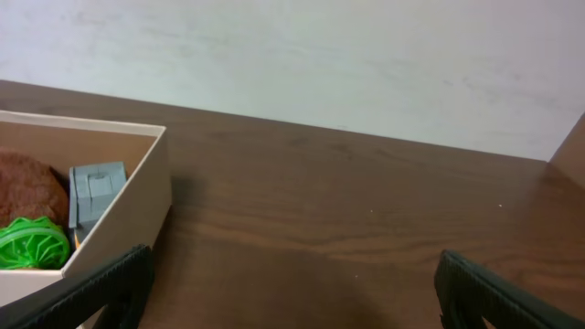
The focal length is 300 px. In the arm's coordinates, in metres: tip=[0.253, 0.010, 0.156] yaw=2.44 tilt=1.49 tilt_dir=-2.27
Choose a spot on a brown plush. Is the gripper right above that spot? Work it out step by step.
Brown plush: pixel (33, 196)
Going straight down, the gripper lands: below the picture
Error right in the picture ≈ -0.209 m
Error up in the picture ≈ 0.133 m
Picture right, in the arm's axes = (cos(yaw), sin(yaw)) = (cos(2.44), sin(2.44)) = (-0.764, 0.645)
Picture up, in the arm's axes = (-sin(yaw), cos(yaw)) = (-0.645, -0.764)
Move = error right * picture right + error up * picture up = -0.209 * (-0.764, 0.645) + 0.133 * (-0.645, -0.764) = (0.074, -0.236) m
Goal = tip + move = (0.253, 0.010) + (0.074, -0.236) = (0.327, -0.226) m
Length of the move = sqrt(0.074^2 + (-0.236)^2) = 0.247 m
Lined up (within 0.02 m)? 0.247 >= 0.02, so no
